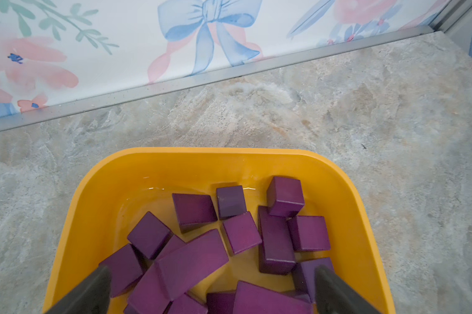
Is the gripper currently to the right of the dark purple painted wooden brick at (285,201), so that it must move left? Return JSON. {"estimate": false}
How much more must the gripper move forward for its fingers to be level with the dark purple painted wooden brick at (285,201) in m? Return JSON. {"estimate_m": 0.105}
